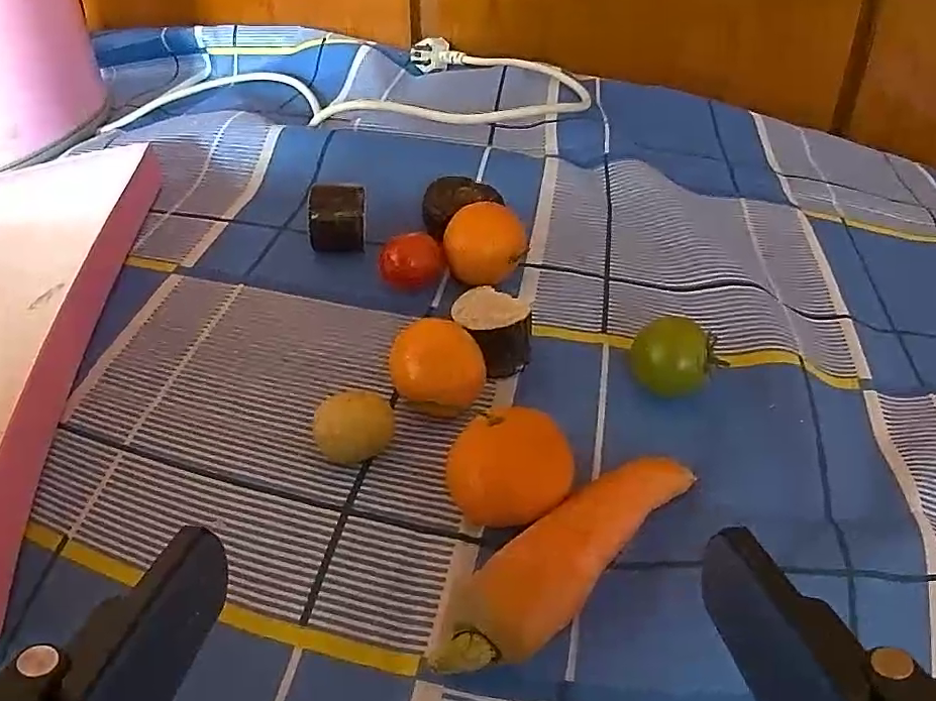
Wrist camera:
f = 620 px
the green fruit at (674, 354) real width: 3.2 cm.
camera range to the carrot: 15.3 cm.
